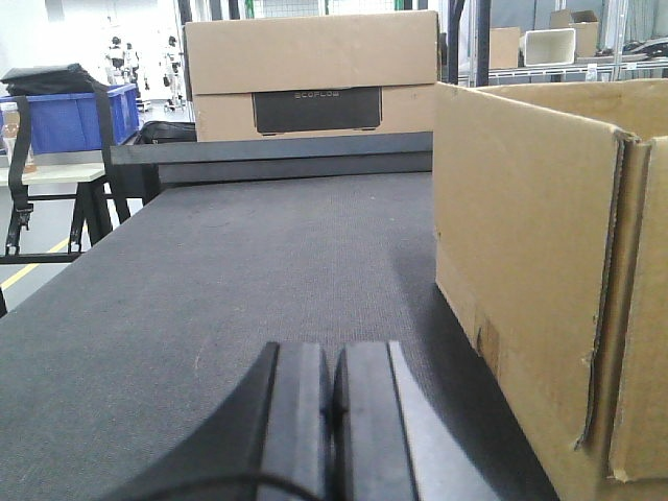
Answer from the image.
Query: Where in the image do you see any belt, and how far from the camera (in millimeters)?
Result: (230, 281), 581 mm
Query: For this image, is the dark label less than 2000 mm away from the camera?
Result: yes
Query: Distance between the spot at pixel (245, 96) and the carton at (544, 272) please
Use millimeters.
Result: ~793 mm
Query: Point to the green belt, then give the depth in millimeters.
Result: green belt not visible
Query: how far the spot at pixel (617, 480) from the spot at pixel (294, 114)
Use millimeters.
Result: ~832 mm
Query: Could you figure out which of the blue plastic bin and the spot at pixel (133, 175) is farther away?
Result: the blue plastic bin
